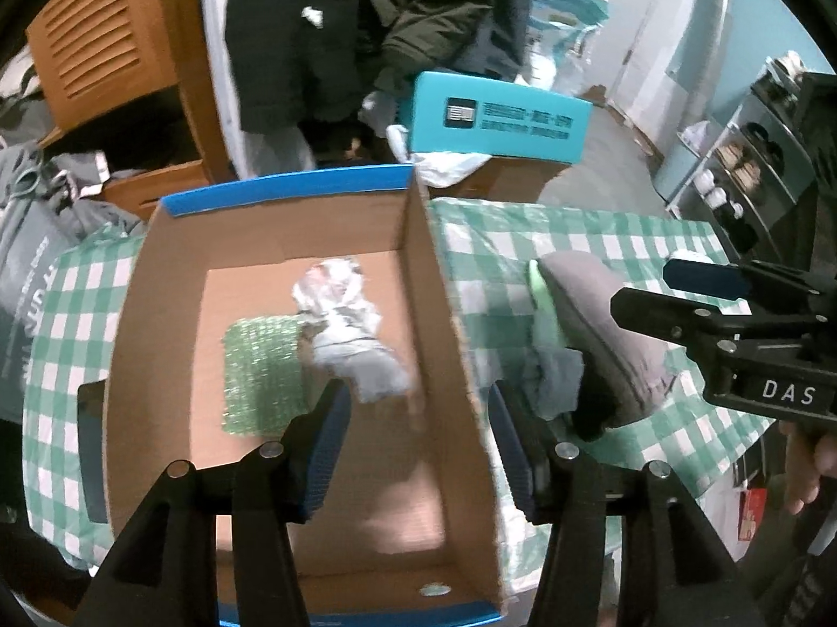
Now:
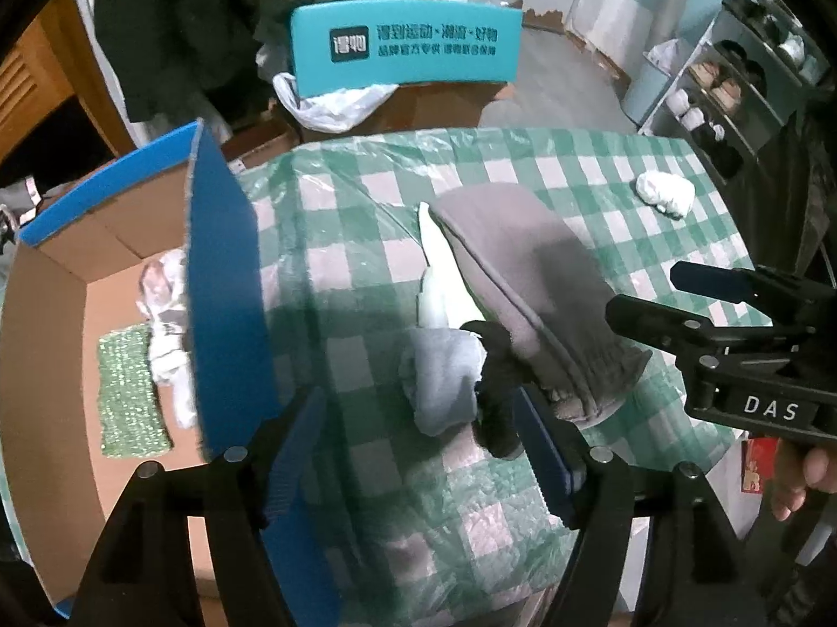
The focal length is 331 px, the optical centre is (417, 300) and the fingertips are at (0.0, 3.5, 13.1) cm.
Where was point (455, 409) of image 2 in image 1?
[568, 400]
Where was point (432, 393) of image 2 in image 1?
[555, 387]
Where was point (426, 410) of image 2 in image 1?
[551, 399]
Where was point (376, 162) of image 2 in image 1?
[497, 223]
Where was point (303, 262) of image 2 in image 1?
[455, 290]
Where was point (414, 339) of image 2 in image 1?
[541, 351]
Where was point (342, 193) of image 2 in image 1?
[476, 242]
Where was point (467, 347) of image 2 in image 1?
[576, 359]
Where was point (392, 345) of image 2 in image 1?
[519, 357]
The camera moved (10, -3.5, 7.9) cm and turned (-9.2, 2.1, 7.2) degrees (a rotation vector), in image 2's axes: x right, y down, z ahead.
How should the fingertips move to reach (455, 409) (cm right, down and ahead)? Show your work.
In image 1: (568, 400)
Lens distortion: too large to triangulate
Depth ≈ 17.9 cm
Right of the camera ≈ 2.2 cm
Down from the camera ≈ 6.2 cm
Offset = (right, down, depth) - fingertips = (2.2, 6.2, 17.9) - (0.0, 3.5, 13.1) = (2.2, 2.7, 4.8) cm
Between the fingers? no
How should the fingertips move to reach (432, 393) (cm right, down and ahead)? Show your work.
In image 1: (555, 387)
Lens distortion: too large to triangulate
Depth ≈ 17.9 cm
Right of the camera ≈ 0.8 cm
Down from the camera ≈ 5.2 cm
Offset = (right, down, depth) - fingertips = (0.8, 5.2, 17.9) - (0.0, 3.5, 13.1) = (0.8, 1.7, 4.8) cm
Between the fingers? no
